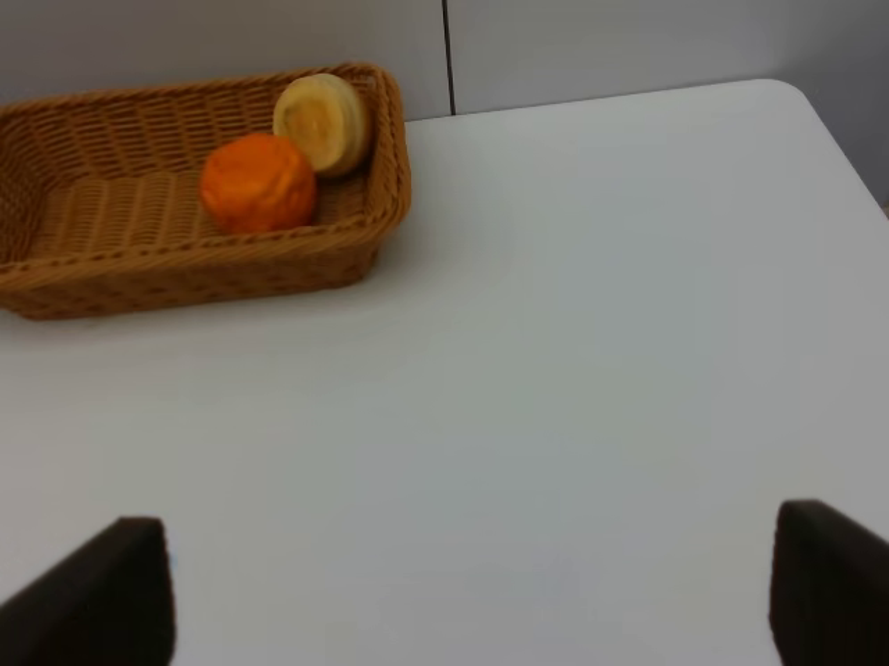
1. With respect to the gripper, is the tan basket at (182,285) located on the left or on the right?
Left.
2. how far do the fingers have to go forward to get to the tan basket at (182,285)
0.394 m.
